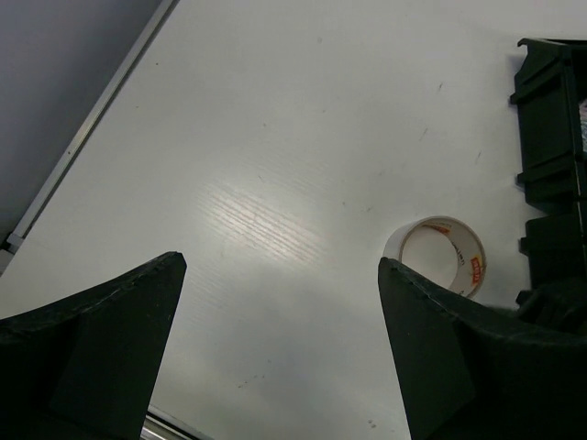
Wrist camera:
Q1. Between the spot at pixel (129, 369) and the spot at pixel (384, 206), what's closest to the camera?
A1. The spot at pixel (129, 369)

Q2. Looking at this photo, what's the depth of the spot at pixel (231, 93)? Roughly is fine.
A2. 38 cm

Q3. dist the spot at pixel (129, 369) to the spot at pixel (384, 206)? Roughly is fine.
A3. 31 cm

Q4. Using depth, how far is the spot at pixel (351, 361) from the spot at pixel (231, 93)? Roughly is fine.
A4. 30 cm

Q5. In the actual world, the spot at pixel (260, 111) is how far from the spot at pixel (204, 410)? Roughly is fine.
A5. 30 cm

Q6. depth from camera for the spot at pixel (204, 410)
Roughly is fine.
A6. 34 cm

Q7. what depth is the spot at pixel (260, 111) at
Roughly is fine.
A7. 38 cm

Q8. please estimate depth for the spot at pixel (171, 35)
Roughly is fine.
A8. 39 cm

